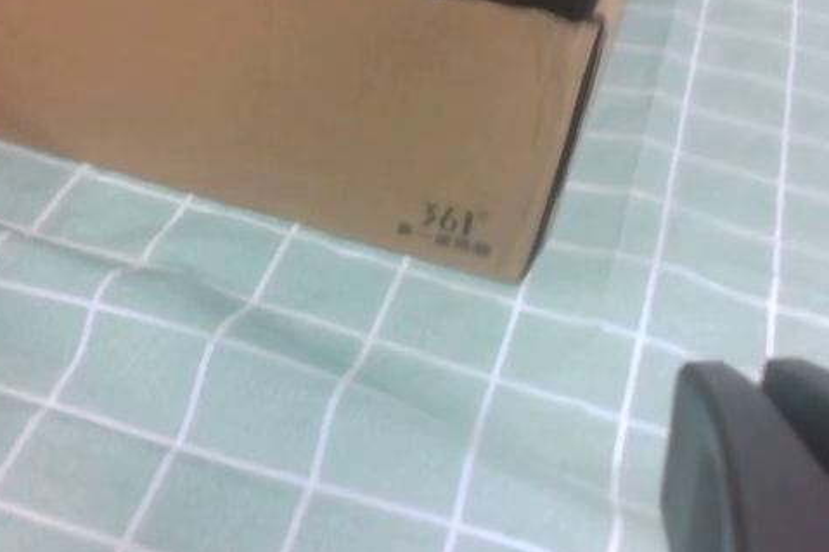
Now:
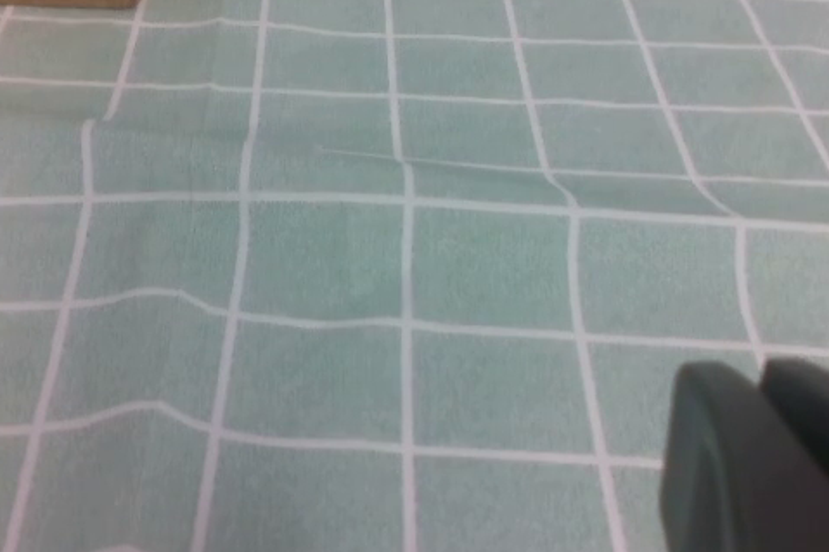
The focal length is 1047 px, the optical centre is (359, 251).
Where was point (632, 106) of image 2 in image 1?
out of view
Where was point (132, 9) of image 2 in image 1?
[516, 286]
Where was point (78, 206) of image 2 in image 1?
[442, 530]
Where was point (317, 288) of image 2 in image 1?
out of view
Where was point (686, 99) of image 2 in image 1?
out of view
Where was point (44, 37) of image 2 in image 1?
[433, 302]
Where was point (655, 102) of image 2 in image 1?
out of view
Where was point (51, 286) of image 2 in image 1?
out of view
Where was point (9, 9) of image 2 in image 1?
[406, 260]
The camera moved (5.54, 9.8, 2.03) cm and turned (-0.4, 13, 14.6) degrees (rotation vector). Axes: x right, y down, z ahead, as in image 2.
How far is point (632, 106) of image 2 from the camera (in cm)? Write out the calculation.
In image 1: out of view, so can't triangulate
Estimated depth ≈ 36.7 cm
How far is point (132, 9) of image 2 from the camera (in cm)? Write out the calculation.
In image 1: (516, 286)
Lens distortion: small
Without the rotation = (516, 286) rotated by (0.4, -13, -14.6) degrees = (282, 268)
Parallax in y = 268 - 9 = 259 px
Pixels from centre = 268 - 251 = 17 px
Depth = (focal length · move down - pixels from centre · move ahead) / parallax = (1047 · 9.8 - 17 · 2.03) / 259 = (10260.6 - 34.51) / 259 = 10226.09 / 259 = 39.5 cm
